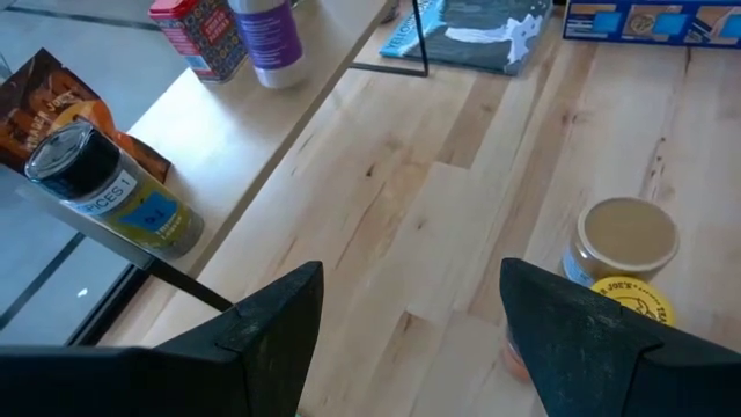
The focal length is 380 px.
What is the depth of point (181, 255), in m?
0.279
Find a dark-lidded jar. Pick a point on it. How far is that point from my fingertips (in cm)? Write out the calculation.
Where the fingertips would meet: pixel (408, 277), depth ≈ 11.0 cm
Dark-lidded jar: pixel (81, 167), depth ≈ 20.6 cm
Ahead = object depth − fingertip depth = 20.6 − 11.0 = 9.6 cm
Right of the fingertips ≈ -17.2 cm
Down from the fingertips ≈ -4.4 cm
Total distance = √(ahead² + right² + down²) = √(9.6² + (-17.2)² + (-4.4)²) = 20.2 cm
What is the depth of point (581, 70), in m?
0.476
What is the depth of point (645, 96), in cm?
43.1
